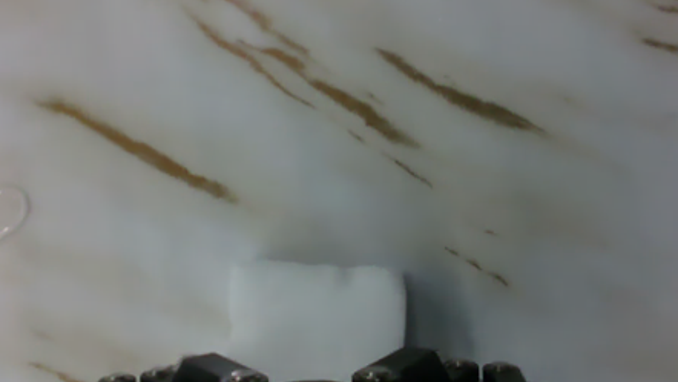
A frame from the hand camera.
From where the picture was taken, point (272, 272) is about 26 cm away.
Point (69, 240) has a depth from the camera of 28 cm.
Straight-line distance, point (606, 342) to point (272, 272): 13 cm.
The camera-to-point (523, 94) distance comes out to 28 cm.
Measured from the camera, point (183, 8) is 28 cm away.
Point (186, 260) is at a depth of 28 cm.
